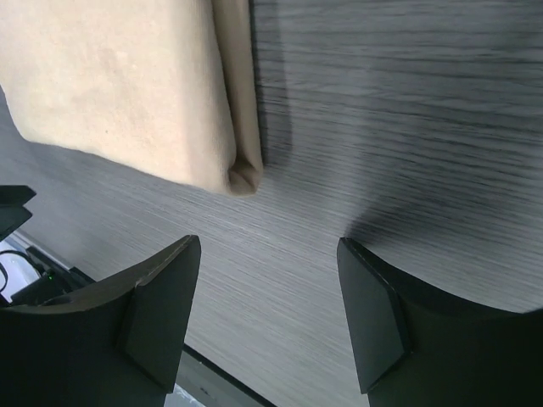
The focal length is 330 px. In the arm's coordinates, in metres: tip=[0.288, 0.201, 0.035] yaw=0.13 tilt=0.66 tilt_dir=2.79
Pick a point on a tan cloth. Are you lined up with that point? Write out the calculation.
Tan cloth: pixel (123, 80)
Where the gripper would land if lowered vertically: (293, 219)
Gap right in the picture ≈ -0.082 m
Gap up in the picture ≈ 0.059 m
Picture right, in the arm's axes = (cos(yaw), sin(yaw)) = (cos(0.13), sin(0.13)) = (0.992, 0.130)
Picture up, in the arm's axes = (-sin(yaw), cos(yaw)) = (-0.130, 0.992)
Move = gap right * picture right + gap up * picture up = -0.082 * (0.992, 0.130) + 0.059 * (-0.130, 0.992) = (-0.089, 0.048) m
Goal = tip + move = (0.288, 0.201) + (-0.089, 0.048) = (0.199, 0.249) m
Length of the move = sqrt((-0.089)^2 + 0.048^2) = 0.101 m
Lined up (within 0.02 m)? 0.101 >= 0.02, so no
